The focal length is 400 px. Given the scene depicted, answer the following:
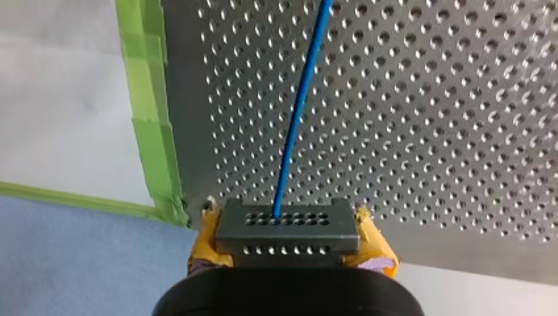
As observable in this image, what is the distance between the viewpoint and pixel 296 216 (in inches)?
4.77

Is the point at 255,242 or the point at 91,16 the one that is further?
the point at 91,16

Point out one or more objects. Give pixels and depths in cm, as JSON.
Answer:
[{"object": "connector", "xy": [287, 228], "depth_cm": 11.4}]

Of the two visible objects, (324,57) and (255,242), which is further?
(324,57)

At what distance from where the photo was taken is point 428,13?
0.980ft

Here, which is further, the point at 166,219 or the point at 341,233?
the point at 166,219

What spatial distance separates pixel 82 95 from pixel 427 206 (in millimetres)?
373

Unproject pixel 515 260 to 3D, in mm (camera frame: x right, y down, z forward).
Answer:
(251, 97, 425)

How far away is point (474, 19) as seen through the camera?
0.29m

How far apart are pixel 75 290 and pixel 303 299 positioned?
2.089 feet

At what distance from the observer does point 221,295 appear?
3.01 inches

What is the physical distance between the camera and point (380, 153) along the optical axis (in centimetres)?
37.9

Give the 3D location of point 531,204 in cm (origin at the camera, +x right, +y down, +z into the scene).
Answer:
(23.9, 3.4, 38.0)

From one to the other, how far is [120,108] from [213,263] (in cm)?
34.7

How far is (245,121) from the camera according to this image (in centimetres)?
38.7

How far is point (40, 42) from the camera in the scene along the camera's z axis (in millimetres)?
386

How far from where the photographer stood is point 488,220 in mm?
401

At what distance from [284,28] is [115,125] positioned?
0.715ft
